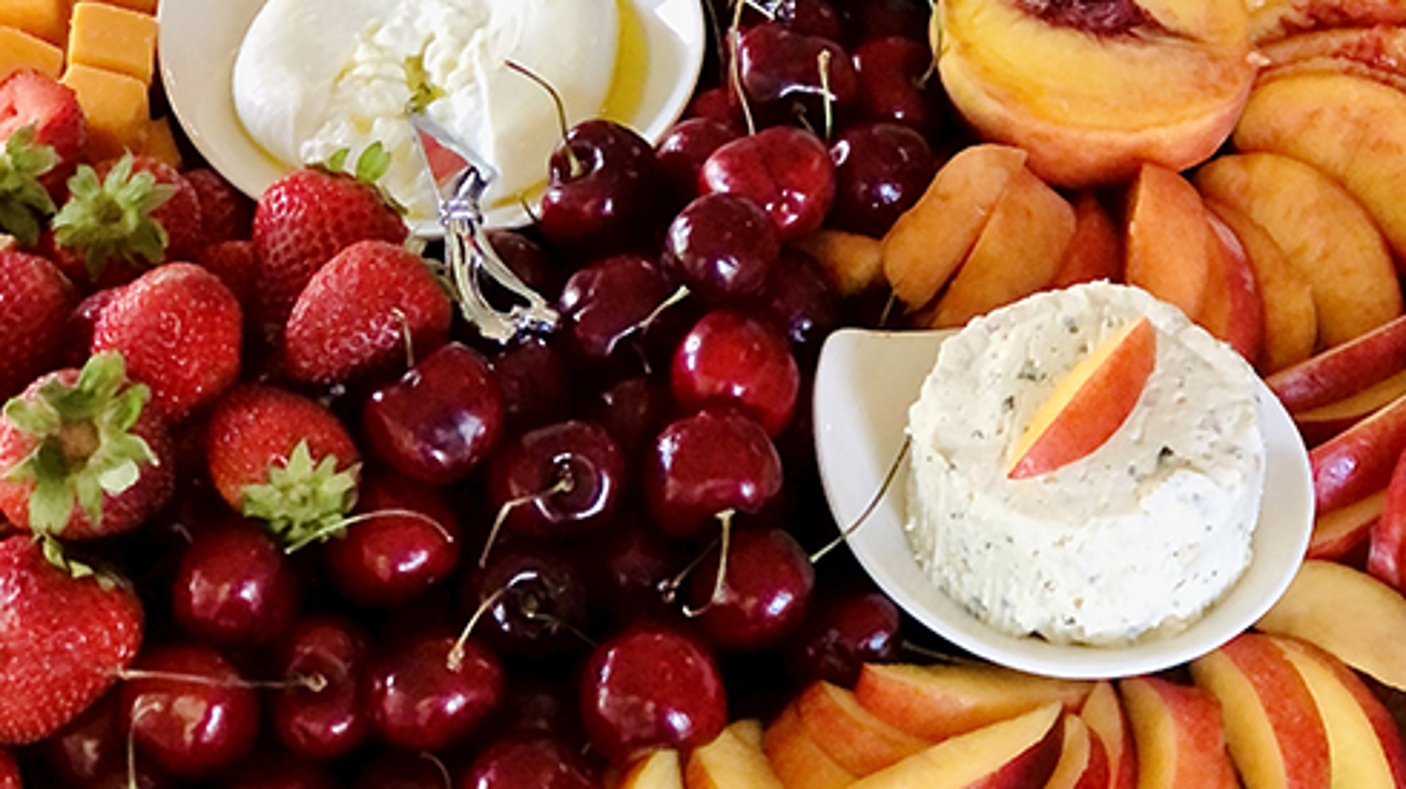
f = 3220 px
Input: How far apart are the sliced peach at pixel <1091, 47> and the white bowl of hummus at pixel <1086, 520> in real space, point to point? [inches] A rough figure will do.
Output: 5 in
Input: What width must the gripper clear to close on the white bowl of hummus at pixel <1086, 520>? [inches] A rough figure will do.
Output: 4 in
